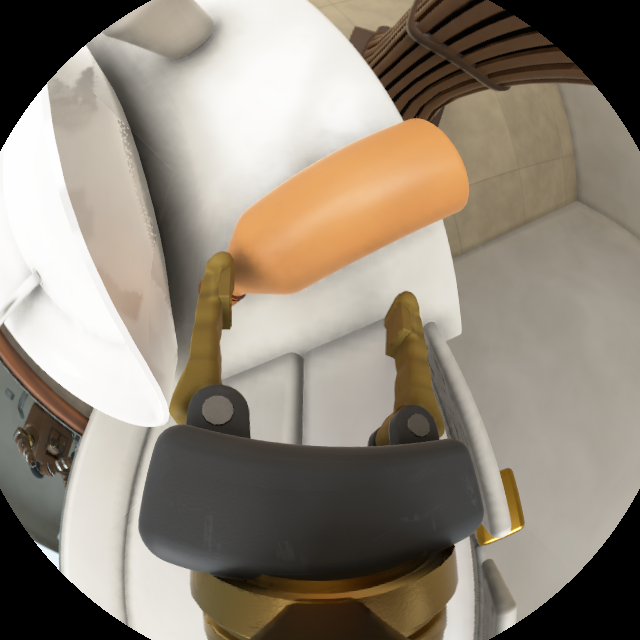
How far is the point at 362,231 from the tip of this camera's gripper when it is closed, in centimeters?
4.5

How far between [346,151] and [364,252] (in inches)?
2.51

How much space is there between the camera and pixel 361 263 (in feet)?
0.665

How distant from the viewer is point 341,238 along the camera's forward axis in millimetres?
114

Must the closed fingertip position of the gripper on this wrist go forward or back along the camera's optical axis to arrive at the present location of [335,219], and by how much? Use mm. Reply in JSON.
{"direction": "back", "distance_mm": 28}

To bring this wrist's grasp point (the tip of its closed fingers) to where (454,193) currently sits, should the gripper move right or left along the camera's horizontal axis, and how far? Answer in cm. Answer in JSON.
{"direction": "right", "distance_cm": 7.9}

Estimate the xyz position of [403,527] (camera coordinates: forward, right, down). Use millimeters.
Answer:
(29, 18, 44)

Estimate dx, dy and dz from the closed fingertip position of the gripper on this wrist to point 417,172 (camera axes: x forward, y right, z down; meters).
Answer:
(-0.047, 0.053, -0.057)

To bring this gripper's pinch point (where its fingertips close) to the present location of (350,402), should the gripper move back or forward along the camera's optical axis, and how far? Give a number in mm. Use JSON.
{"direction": "forward", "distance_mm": 63}

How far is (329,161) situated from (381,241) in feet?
0.187

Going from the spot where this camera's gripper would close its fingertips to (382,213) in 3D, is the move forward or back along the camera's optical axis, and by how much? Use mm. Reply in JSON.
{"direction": "back", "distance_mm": 31}

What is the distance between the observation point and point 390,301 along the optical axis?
233mm

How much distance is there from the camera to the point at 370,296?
0.228 metres

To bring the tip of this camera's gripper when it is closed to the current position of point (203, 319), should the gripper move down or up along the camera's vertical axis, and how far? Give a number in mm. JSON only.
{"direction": "down", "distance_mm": 19}

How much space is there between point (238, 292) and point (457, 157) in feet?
0.573

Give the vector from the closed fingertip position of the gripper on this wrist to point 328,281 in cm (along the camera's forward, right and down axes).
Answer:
(8.1, 1.1, -1.9)

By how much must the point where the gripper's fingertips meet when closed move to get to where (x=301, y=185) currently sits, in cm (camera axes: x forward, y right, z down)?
(-2.9, -0.8, -5.6)

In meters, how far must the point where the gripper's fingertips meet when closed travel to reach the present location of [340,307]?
0.106

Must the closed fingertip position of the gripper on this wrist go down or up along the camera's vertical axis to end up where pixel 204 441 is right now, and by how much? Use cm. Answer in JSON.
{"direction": "down", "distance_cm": 4.5}

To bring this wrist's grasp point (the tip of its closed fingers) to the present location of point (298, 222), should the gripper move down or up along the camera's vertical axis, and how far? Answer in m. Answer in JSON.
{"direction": "up", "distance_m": 0.033}
